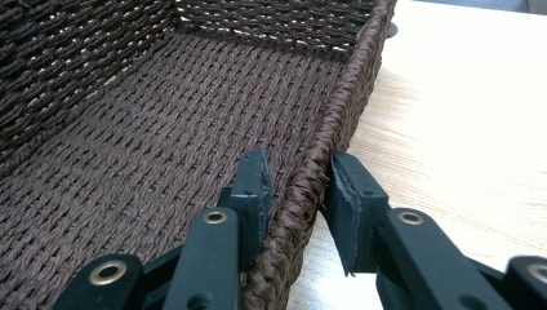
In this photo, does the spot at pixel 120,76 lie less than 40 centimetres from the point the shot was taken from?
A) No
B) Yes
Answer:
B)
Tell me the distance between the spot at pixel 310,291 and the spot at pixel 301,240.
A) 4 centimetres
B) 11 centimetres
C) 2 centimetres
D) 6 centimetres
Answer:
B)
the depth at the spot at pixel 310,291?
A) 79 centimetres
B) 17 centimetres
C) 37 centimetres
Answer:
B)
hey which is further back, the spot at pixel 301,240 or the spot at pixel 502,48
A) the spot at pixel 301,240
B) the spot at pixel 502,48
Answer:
B)
